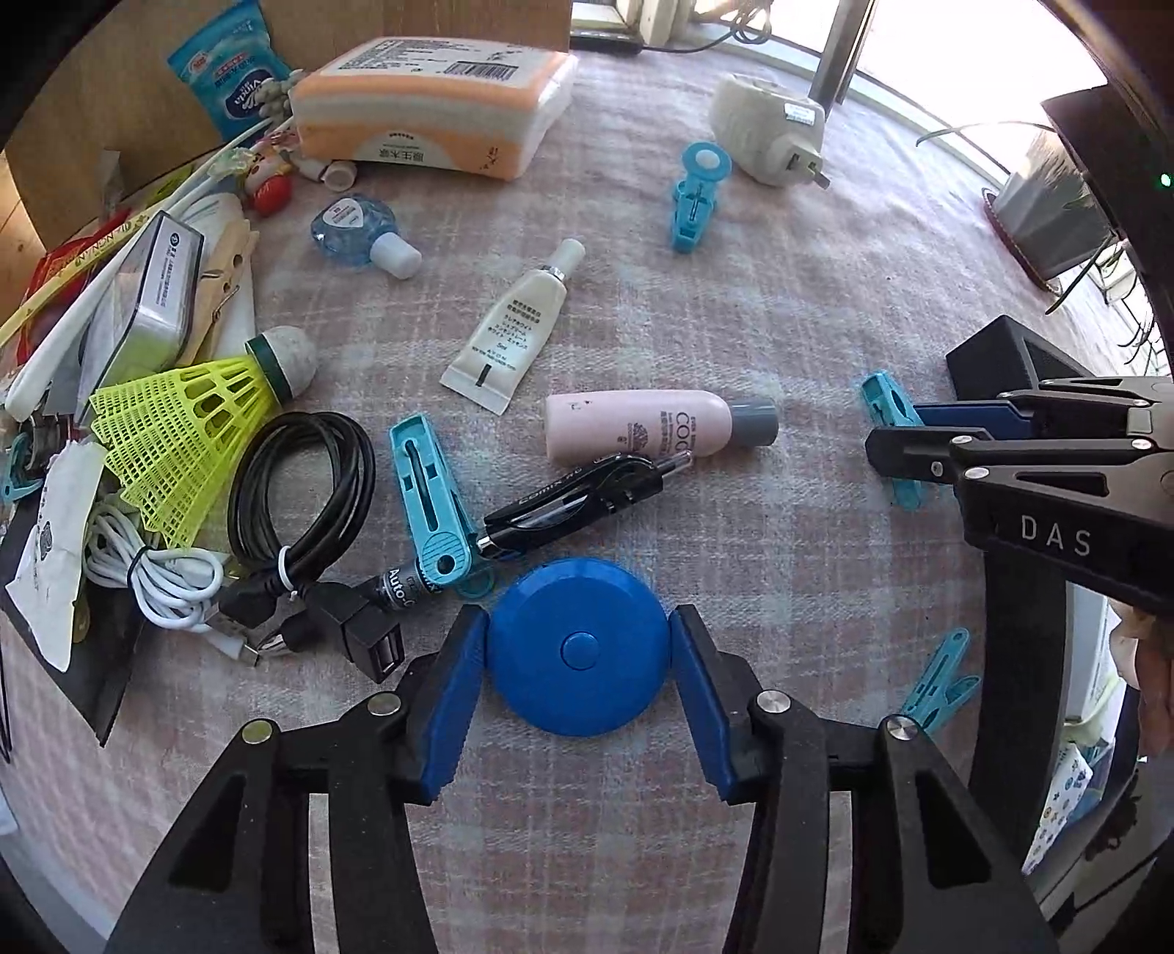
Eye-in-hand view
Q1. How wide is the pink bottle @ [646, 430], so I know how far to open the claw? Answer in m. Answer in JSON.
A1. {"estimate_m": 0.019}

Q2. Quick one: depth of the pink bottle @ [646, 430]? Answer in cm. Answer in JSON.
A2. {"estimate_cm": 11.7}

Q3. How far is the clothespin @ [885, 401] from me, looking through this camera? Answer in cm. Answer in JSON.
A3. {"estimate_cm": 13.5}

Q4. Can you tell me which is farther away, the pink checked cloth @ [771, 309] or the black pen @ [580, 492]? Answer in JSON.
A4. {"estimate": "pink checked cloth"}

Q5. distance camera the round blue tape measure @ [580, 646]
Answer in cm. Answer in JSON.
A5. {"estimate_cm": 10.4}

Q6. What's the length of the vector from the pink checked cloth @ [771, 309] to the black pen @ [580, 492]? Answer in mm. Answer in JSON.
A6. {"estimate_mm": 108}

